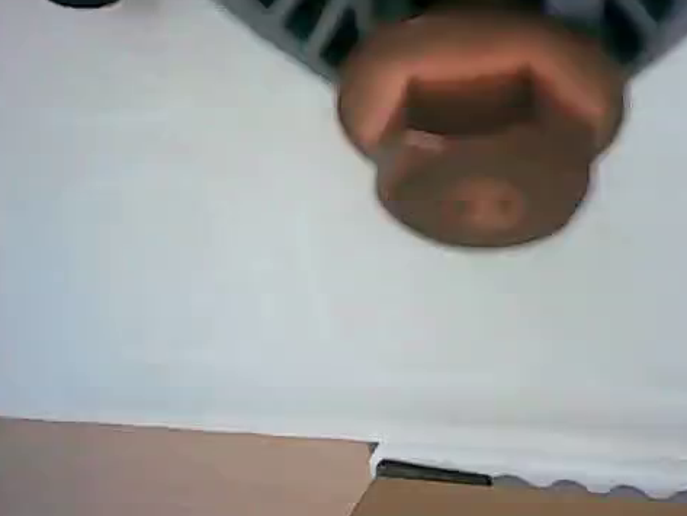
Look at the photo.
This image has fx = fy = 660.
The camera is separated from the spot at pixel (55, 125) by 0.279 metres.
Measured from the camera, the spot at pixel (82, 53) is 0.281 metres away.
The distance from the camera to the spot at pixel (114, 63) is 0.284 metres.
The spot at pixel (452, 369) appears at a camera distance of 0.302 metres.
